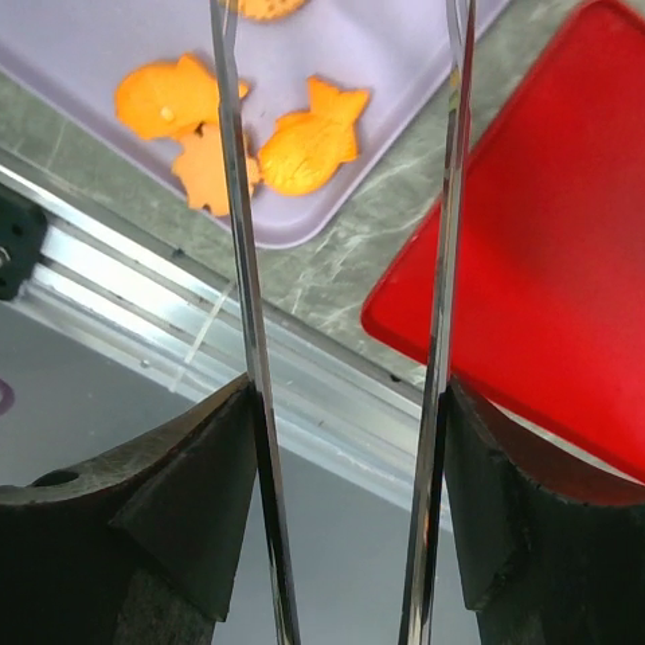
Would panning the wrist camera slightly left bring the red lid nearer the image centre?
=> No.
For 'the gripper does not have the red lid on its ___ side' to be accurate in the camera view, which word goes in the blank, right or left?
=> Left.
